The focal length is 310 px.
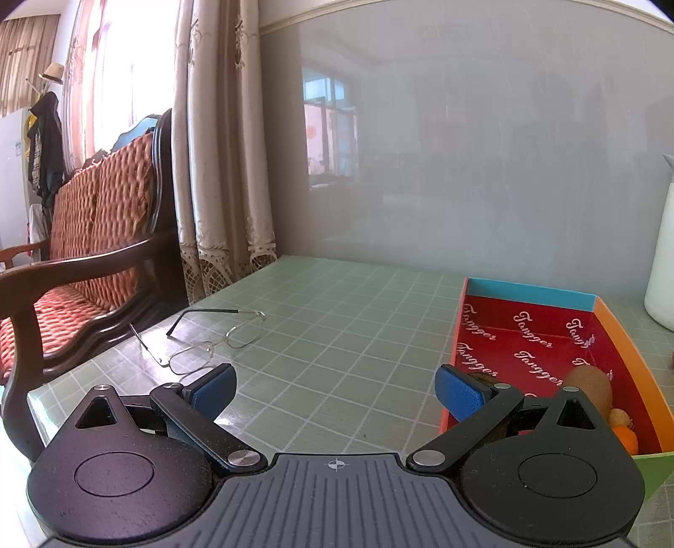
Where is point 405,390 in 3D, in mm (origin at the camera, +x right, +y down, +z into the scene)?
(58, 82, 250)

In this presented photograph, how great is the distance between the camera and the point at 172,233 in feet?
2.11

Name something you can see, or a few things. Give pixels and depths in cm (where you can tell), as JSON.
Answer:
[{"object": "red cushion", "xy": [76, 223], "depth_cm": 97.1}, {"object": "box", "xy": [628, 350]}]

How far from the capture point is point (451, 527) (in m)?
0.04

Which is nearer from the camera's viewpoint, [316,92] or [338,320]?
[338,320]

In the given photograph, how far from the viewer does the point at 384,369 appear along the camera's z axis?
279mm

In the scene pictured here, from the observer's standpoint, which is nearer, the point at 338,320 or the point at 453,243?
the point at 338,320

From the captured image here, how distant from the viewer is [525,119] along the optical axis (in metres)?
0.38

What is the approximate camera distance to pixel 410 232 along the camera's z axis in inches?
21.40

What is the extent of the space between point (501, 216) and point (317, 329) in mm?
351

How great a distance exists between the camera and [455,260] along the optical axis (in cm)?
52.0

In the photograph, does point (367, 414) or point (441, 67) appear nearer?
point (367, 414)

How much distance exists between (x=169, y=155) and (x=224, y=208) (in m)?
0.23

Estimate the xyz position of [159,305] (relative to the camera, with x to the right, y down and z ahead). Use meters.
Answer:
(-0.427, 0.033, 0.680)

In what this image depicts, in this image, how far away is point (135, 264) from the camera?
0.58 metres

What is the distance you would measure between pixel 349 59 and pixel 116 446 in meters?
0.64

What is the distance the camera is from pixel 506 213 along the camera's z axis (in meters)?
0.45

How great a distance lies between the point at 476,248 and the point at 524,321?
21.5cm
